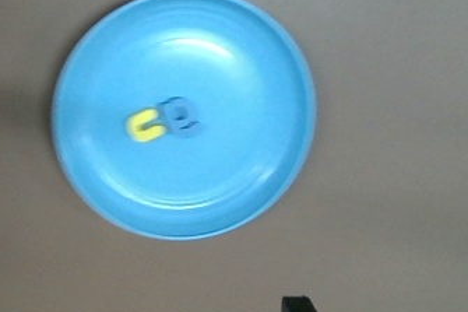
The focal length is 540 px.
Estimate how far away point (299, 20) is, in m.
0.422
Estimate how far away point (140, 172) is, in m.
0.436
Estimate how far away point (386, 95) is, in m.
0.444
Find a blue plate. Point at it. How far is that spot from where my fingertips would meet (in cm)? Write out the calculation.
Where the fingertips would meet: at (124, 305), depth: about 16.4 cm
Blue plate: at (182, 116), depth: about 42.6 cm
Ahead = object depth - fingertip depth = 42.6 - 16.4 = 26.2 cm
Right of the fingertips: about 2.9 cm
Down from the fingertips: about -5.3 cm
Distance = sqrt(ahead^2 + right^2 + down^2) = sqrt(26.2^2 + 2.9^2 + (-5.3)^2) = 26.9 cm
